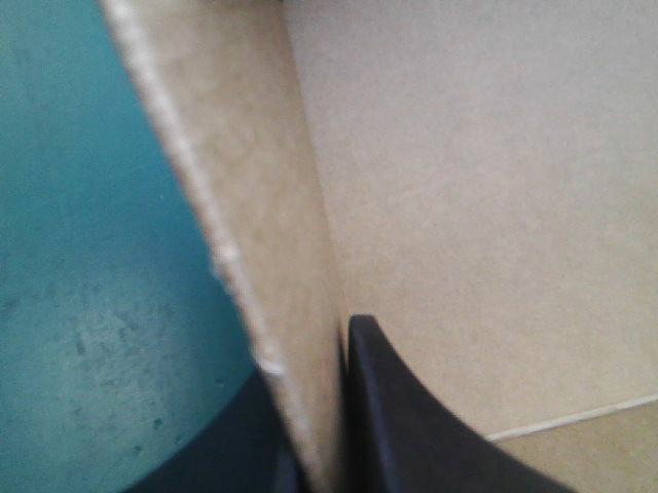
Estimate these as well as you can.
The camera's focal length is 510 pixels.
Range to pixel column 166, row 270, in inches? 8.6
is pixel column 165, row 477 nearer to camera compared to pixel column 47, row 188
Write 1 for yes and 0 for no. 1
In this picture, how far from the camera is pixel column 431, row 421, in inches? 2.9
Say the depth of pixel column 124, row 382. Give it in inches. 8.5
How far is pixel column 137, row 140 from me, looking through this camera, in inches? 8.6
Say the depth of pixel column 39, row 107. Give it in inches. 8.6
